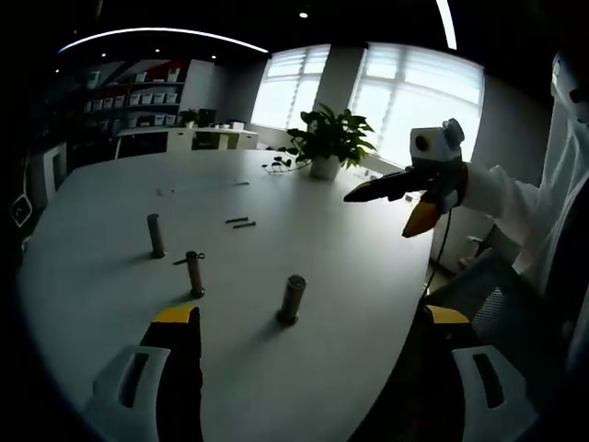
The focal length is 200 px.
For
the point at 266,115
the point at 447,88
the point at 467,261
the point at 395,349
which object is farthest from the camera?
the point at 266,115

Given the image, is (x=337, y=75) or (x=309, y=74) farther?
(x=309, y=74)

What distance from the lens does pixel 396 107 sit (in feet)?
6.603

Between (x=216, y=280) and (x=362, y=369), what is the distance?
21.7 centimetres

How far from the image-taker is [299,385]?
5.67 inches

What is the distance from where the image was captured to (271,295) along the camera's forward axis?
0.808 feet

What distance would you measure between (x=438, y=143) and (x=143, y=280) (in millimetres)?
432

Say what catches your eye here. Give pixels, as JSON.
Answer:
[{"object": "thin dark cable", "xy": [444, 238]}, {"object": "white sleeve", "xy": [515, 189]}]

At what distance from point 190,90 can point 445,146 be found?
5.671 meters

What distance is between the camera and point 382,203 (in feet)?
2.722

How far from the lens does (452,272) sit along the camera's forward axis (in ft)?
6.233

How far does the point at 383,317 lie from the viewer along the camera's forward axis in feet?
0.822

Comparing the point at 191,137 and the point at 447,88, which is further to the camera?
the point at 191,137

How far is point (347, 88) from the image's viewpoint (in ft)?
7.534

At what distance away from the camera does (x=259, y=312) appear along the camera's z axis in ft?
0.707

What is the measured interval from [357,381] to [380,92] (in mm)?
2912

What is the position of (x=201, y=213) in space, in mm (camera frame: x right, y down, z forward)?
(-227, -25, 375)

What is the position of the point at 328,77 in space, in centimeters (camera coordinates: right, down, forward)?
(33.8, -232.0, 242.7)
